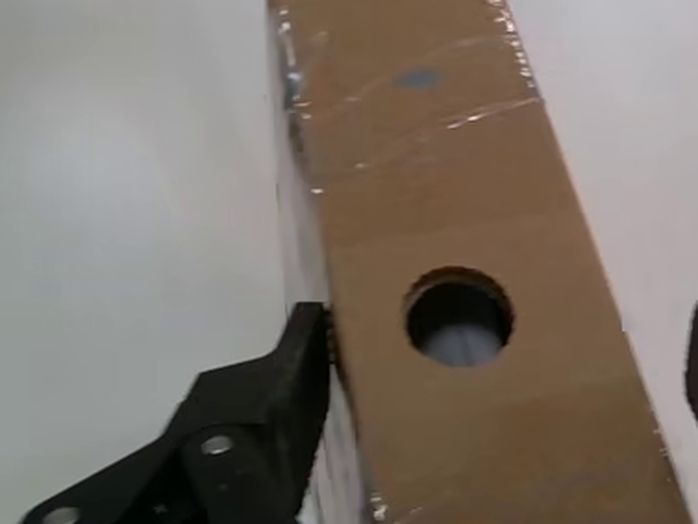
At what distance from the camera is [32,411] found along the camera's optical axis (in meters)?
0.390

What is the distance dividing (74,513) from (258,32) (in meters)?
0.442

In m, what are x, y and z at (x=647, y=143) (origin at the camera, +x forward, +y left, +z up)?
(0.457, -0.174, 0.070)

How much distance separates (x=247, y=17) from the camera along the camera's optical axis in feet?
1.699

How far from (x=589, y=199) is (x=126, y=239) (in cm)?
24.8

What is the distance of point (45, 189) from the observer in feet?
1.486

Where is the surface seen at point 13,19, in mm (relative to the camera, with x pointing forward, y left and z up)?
(519, 195, 143)

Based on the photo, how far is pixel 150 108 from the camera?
483 millimetres

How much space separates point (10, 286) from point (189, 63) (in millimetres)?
167

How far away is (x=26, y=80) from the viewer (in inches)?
19.43

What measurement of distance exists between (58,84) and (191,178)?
0.338 ft

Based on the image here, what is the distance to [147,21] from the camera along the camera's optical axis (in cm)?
51.7

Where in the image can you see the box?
(471,323)

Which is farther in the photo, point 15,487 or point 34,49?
point 34,49

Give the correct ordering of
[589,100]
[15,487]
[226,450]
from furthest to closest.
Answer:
[589,100] → [15,487] → [226,450]

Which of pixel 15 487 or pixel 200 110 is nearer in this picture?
pixel 15 487

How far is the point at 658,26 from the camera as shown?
500mm

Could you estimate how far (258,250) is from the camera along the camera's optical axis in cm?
43.5
